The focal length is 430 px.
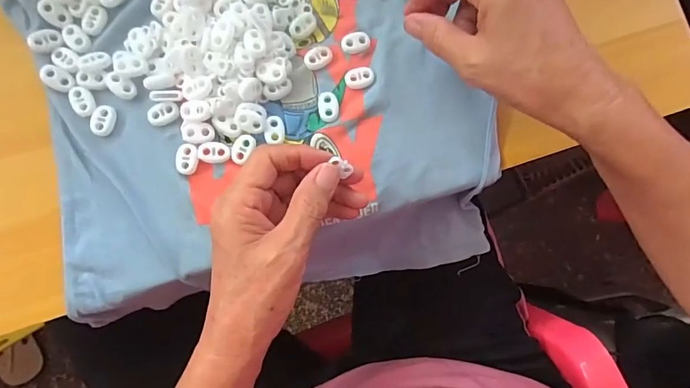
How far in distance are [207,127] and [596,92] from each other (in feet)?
0.826

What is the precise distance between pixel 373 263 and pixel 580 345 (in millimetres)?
205

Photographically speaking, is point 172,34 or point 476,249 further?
point 476,249

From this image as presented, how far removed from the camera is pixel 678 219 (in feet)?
0.847

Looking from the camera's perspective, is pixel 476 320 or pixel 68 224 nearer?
pixel 68 224

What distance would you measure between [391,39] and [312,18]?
0.206 feet

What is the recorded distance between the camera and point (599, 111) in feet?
0.796

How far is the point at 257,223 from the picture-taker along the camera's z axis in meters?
0.253

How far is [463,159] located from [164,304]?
0.911 ft

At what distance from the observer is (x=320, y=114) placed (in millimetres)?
324

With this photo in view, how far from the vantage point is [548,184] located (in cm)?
54.3

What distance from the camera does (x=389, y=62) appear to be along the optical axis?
33.5 cm

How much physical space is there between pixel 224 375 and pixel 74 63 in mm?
240

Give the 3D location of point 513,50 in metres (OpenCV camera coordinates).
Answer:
(0.097, -0.083, 0.247)

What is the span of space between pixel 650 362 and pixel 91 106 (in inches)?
26.94

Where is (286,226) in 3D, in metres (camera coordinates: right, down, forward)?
(-0.035, 0.019, 0.253)

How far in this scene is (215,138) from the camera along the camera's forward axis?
317 millimetres

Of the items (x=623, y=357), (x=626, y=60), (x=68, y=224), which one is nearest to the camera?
(x=68, y=224)

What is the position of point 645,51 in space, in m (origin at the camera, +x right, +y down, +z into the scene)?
(0.258, -0.122, 0.367)

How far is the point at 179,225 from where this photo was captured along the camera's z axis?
0.305 m

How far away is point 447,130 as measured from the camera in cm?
33.5

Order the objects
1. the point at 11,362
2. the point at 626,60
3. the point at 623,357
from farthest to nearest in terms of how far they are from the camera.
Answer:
the point at 11,362 > the point at 623,357 > the point at 626,60
